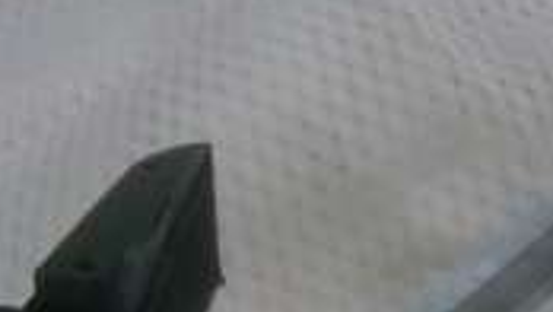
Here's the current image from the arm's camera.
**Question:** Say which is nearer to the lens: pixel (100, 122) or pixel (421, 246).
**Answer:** pixel (421, 246)

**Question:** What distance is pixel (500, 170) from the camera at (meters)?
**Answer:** 0.169

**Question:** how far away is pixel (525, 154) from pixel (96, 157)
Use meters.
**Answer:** 0.112

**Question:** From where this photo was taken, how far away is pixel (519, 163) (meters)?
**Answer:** 0.169

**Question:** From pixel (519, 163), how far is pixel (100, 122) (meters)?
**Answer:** 0.112

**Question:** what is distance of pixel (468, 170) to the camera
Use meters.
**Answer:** 0.171

